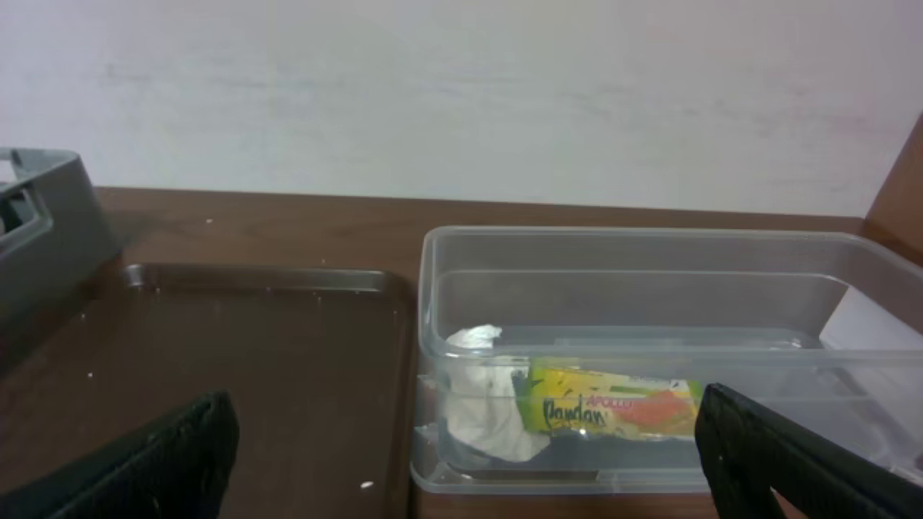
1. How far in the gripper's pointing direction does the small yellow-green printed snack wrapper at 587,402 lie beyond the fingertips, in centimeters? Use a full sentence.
Projected onto the approach axis, the distance from the fingertips to the small yellow-green printed snack wrapper at 587,402 comes to 16.2 cm.
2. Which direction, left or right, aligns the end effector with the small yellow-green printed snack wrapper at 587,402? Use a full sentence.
To bring the tool in line with the small yellow-green printed snack wrapper at 587,402, nudge it right.
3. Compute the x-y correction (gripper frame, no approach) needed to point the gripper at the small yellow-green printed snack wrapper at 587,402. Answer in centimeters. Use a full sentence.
It's 8.2 cm to the right and 13.7 cm down in the gripper's frame.
